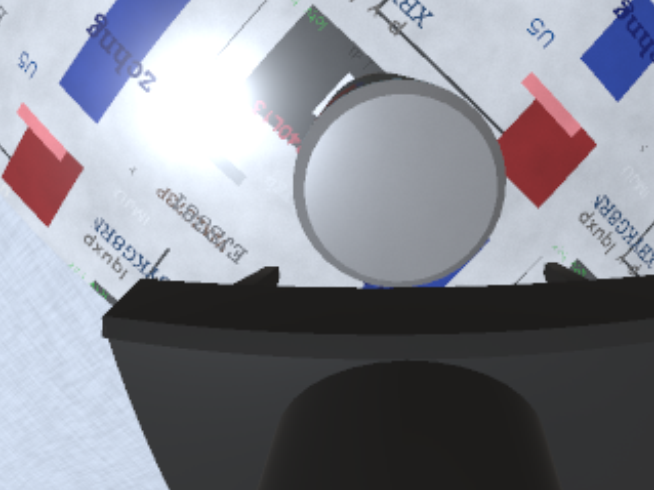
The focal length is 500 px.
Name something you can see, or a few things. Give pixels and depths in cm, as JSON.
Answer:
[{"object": "can", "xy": [398, 181], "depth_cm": 14.3}]

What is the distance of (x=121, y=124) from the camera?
0.868 feet

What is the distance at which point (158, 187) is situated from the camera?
0.907 feet

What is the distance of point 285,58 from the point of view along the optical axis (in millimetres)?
247

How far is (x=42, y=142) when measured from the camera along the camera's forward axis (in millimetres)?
272

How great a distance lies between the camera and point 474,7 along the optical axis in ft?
0.756

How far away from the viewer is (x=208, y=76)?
25.3 cm

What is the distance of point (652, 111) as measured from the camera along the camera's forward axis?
242 mm

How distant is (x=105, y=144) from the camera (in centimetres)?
26.9
